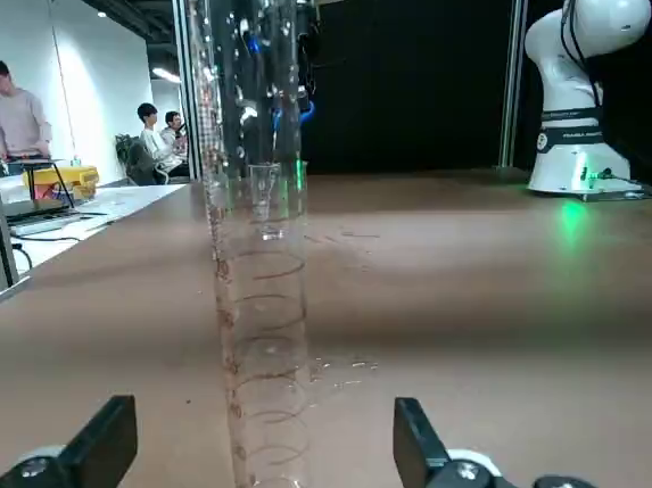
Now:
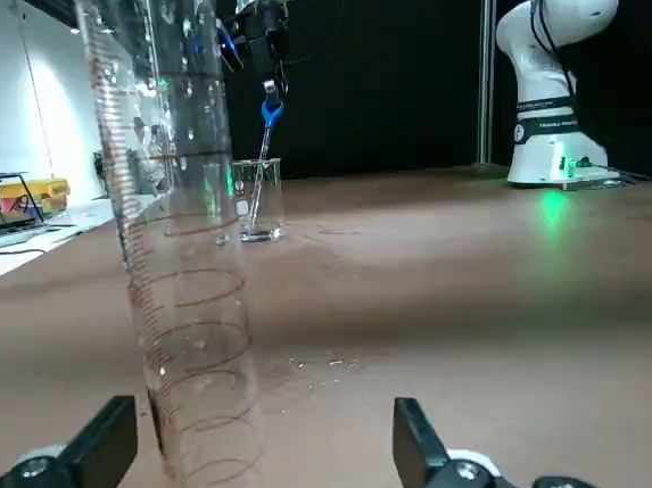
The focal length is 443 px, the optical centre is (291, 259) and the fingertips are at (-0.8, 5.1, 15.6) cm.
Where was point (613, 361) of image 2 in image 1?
[615, 375]
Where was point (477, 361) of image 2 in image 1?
[487, 367]
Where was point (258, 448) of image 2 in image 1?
[307, 439]
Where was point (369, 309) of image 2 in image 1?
[388, 314]
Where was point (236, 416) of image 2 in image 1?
[291, 413]
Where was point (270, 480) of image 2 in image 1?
[313, 466]
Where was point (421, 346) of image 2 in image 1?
[436, 351]
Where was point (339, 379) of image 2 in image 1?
[361, 380]
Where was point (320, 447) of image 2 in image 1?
[343, 440]
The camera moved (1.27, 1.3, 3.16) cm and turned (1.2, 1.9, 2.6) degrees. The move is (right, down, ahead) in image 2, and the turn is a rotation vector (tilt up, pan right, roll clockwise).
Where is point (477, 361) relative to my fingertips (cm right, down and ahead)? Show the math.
In image 1: (487, 367)
Lens distortion: small
Without the rotation = (487, 367) rotated by (-1.2, -1.9, -2.6) degrees = (475, 367)
Shift in y = 367 - 361 = 6 px, too small to triangulate
Depth ≈ 28.6 cm
Right of the camera = (x - centre x) · depth / focal length = (477 - 291) · 28.6 / 443 = 12.0 cm
Down from the camera = (y - centre y) · depth / focal length = (361 - 259) · 28.6 / 443 = 6.6 cm
From the fingertips = (right, down, depth) - fingertips = (12.0, 6.6, 28.6) - (-0.8, 5.1, 15.6) = (12.8, 1.5, 13.0) cm
Would the fingertips close on that exact spot? no
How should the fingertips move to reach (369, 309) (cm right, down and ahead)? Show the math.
In image 1: (388, 314)
Lens distortion: small
Without the rotation = (388, 314) rotated by (-1.2, -1.9, -2.6) degrees = (376, 319)
Shift in y = 319 - 309 = 10 px
Pixels from centre = 319 - 259 = 60 px
Depth = (focal length · move down - pixels from centre · move ahead) / shift = (443 · 1.3 - 60 · 3.16) / 10 = (575.9 - 189.6) / 10 = 386.3 / 10 = 38.6 cm
Right of the camera = (x - centre x) · depth / focal length = (369 - 291) · 38.6 / 443 = 6.8 cm
Down from the camera = (y - centre y) · depth / focal length = (309 - 259) · 38.6 / 443 = 4.4 cm
From the fingertips = (right, down, depth) - fingertips = (6.8, 4.4, 38.6) - (-0.8, 5.1, 15.6) = (7.6, -0.7, 23.0) cm
Would the fingertips close on that exact spot? no
